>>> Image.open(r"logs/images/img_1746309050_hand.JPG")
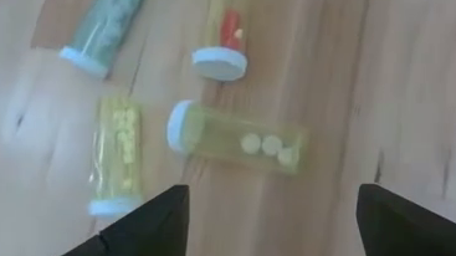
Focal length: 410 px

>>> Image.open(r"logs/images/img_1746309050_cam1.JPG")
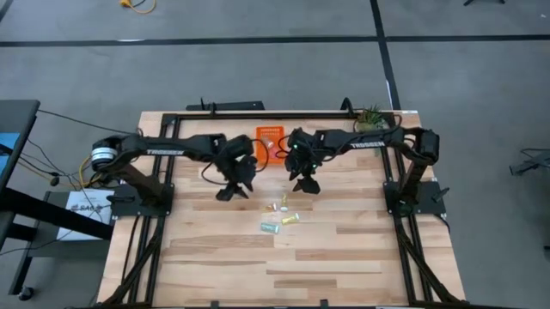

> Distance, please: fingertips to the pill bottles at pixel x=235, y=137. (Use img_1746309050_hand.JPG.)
Around 9 centimeters
